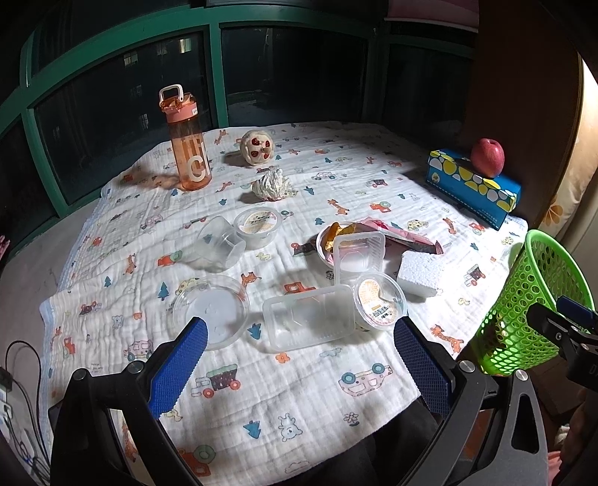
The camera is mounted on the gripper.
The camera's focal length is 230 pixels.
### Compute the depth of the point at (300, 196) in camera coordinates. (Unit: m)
The photo places the point at (300, 196) at a depth of 0.43 m.

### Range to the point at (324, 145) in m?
Measured from the camera, the point at (324, 145) is 0.62 m away.

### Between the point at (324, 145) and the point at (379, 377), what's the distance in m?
As the crow flies, the point at (324, 145) to the point at (379, 377) is 0.61 m.

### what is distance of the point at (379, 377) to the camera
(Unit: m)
Measured from the camera, the point at (379, 377) is 0.20 m away.

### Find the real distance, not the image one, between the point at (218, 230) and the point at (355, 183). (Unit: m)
In the real scene, the point at (218, 230) and the point at (355, 183) are separated by 0.31 m, point to point.

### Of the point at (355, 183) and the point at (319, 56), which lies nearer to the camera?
Of the point at (355, 183) and the point at (319, 56), the shallower in depth is the point at (355, 183).

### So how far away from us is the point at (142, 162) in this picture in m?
The point at (142, 162) is at a depth of 0.53 m.

